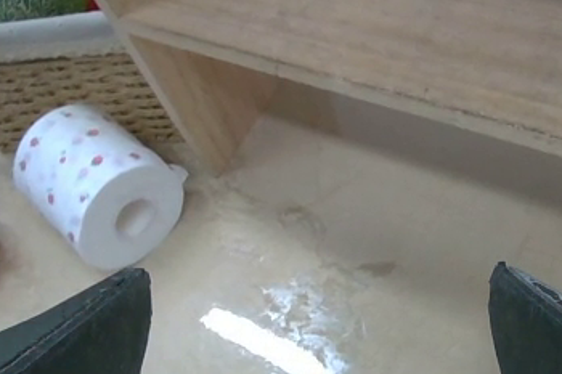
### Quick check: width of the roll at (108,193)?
10.5 centimetres wide.

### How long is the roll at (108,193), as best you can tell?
That's around 15.4 centimetres.

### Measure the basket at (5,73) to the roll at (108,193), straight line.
About 17.9 centimetres.

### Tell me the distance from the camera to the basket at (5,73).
The depth is 58.9 centimetres.

